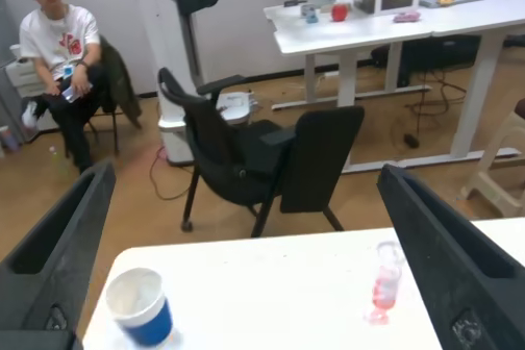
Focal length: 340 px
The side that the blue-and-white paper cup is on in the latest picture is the left.
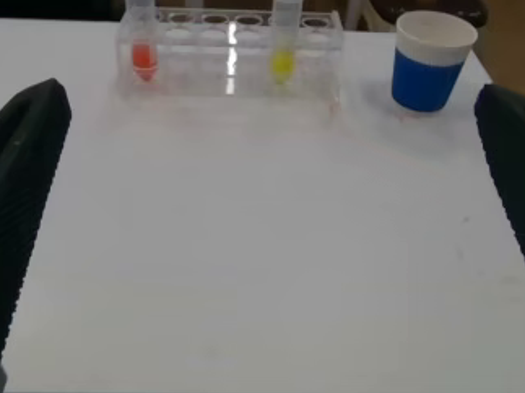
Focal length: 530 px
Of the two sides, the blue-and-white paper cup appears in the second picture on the right.
